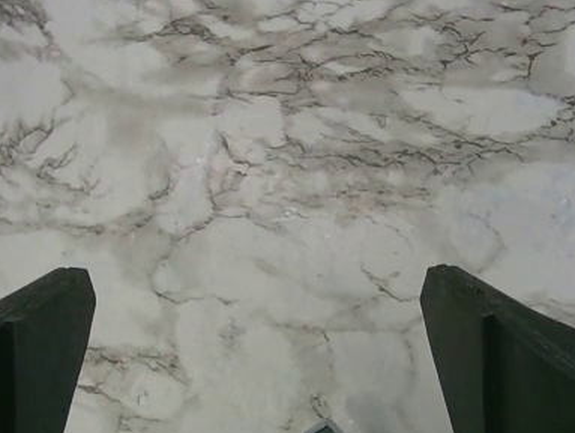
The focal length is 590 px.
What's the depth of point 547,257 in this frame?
Approximately 27.4 cm.

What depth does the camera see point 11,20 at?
Approximately 41.5 cm.

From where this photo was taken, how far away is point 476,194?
Approximately 28.8 cm.

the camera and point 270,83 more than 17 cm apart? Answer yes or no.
Yes.

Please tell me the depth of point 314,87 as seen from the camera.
Approximately 32.5 cm.

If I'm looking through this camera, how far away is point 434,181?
Approximately 29.6 cm.

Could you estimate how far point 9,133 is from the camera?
Approximately 40.2 cm.

